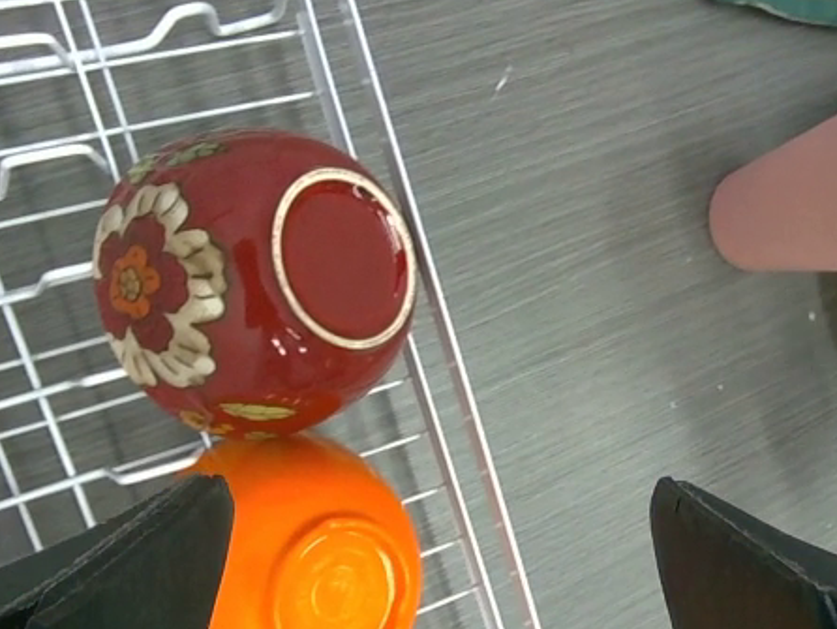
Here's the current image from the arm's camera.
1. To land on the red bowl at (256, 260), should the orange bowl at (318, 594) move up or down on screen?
Up.
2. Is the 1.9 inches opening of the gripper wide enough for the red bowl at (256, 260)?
Nope.
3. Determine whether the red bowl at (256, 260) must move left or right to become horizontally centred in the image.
Right.
